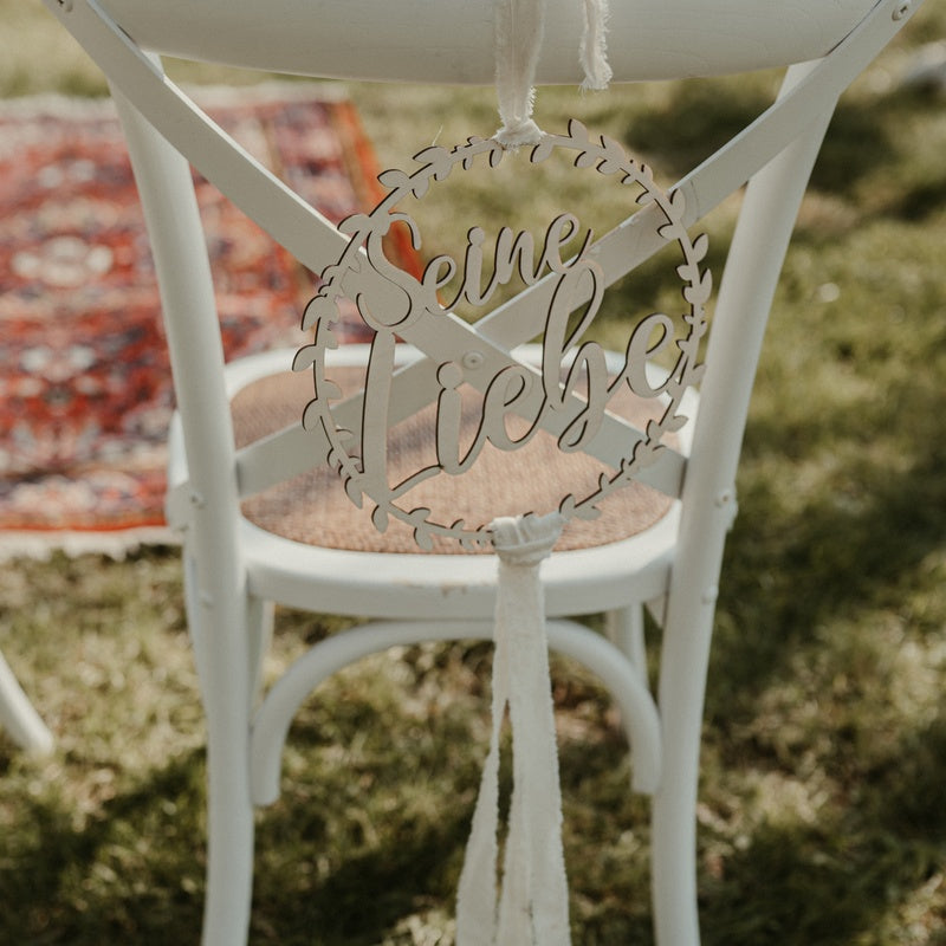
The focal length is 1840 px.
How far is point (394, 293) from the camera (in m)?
1.24
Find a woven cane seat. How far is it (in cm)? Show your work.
Location: (441, 492)
Edge pixels: (239, 446), (668, 499)
Apparent span = sqrt((668 - 239)**2 + (499 - 446)**2) = 432 px
True span ~ 36.5 cm
Depth = focal length * true span / apparent span = 1840 * 36.5 / 432 = 155.5 cm
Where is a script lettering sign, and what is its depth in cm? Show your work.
Location: (514, 381)
Edge pixels: (305, 416), (706, 250)
Apparent span = sqrt((706 - 305)**2 + (416 - 250)**2) = 434 px
True span ~ 30.0 cm
Depth = focal length * true span / apparent span = 1840 * 30.0 / 434 = 127.2 cm
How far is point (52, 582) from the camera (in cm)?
225.3
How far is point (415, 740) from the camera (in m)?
1.99
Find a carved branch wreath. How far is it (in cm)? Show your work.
Location: (425, 302)
Edge pixels: (304, 415), (701, 234)
Apparent span = sqrt((701 - 304)**2 + (415 - 234)**2) = 436 px
True span ~ 29.4 cm
Depth = focal length * true span / apparent span = 1840 * 29.4 / 436 = 124.1 cm
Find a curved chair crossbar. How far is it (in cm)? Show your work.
Location: (448, 630)
Edge pixels: (267, 694), (643, 684)
Apparent span = sqrt((643 - 267)**2 + (694 - 684)**2) = 376 px
True span ~ 31.1 cm
Depth = focal length * true span / apparent span = 1840 * 31.1 / 376 = 152.2 cm
